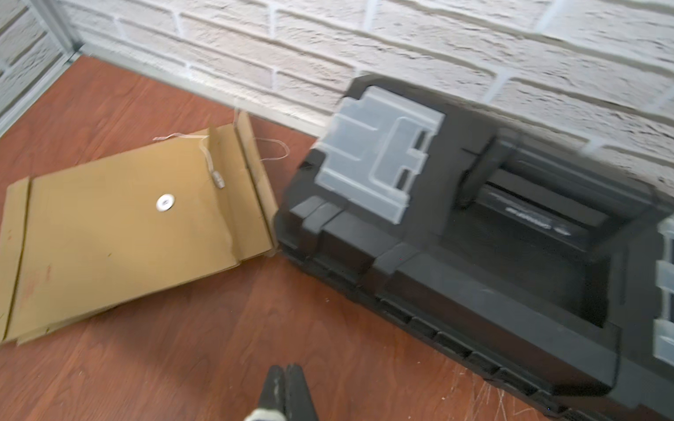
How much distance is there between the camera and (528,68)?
0.362 metres

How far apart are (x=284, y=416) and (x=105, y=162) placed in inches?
19.95

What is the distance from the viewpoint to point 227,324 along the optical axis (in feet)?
1.201

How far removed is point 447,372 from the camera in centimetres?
39.4

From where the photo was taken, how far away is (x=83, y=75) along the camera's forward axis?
0.488 meters

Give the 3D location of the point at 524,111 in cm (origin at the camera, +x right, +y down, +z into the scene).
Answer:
(22.0, -11.1, 40.2)

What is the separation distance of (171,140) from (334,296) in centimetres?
34.1

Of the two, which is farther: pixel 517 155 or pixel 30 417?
pixel 30 417

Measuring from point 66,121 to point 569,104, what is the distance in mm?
726

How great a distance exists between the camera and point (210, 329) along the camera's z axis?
35.9cm

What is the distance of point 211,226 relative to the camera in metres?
0.376

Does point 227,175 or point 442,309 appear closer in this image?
point 442,309

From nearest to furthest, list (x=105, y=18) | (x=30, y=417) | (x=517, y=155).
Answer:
1. (x=517, y=155)
2. (x=30, y=417)
3. (x=105, y=18)

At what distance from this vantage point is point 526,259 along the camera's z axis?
278 mm

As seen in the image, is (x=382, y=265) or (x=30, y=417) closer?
(x=382, y=265)

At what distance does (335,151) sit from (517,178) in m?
0.147

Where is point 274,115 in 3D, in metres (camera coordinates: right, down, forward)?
(-0.115, -0.157, 0.518)

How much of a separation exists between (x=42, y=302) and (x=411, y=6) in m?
0.544

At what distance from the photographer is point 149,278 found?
338mm

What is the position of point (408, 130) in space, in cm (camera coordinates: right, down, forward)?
(6.6, -7.3, 30.9)

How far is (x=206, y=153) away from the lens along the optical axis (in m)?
0.403

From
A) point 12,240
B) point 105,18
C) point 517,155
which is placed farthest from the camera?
point 105,18
